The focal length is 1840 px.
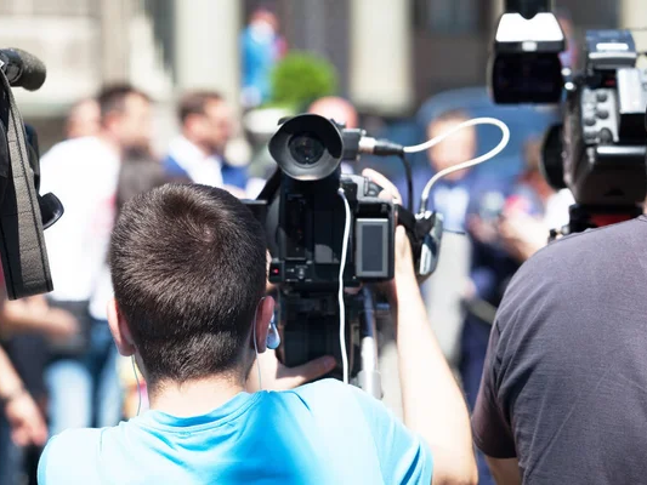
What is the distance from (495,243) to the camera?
28.7 feet

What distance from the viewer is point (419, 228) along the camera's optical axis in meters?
4.14

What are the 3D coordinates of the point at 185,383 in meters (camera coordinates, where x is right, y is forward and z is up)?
(-0.23, 3.07, -0.24)

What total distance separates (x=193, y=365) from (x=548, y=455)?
87 cm

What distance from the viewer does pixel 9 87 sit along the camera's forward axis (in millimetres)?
3359

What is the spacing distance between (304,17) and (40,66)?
3264 centimetres

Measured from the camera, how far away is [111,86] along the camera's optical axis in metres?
9.81

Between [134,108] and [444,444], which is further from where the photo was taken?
[134,108]

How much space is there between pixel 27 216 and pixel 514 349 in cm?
101

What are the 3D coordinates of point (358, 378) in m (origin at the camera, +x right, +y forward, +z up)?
(0.08, 4.00, -0.30)

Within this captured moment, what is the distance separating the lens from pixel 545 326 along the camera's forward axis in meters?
3.59

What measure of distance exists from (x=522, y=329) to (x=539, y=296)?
74 millimetres

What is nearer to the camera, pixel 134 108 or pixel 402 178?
pixel 134 108

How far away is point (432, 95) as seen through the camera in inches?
1599

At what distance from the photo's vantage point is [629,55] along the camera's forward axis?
4.69 m

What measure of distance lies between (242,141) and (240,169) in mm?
13406

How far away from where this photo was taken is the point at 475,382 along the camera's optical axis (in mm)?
8359

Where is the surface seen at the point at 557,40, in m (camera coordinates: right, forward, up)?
(0.61, 4.78, 0.52)

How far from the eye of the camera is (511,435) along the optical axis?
4032 mm

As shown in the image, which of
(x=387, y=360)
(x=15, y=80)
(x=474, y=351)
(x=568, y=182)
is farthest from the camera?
(x=474, y=351)

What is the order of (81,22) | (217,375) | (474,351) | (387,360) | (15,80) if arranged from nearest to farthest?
(217,375) → (15,80) → (387,360) → (474,351) → (81,22)

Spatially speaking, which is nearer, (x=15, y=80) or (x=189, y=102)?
(x=15, y=80)

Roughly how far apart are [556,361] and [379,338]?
1334mm
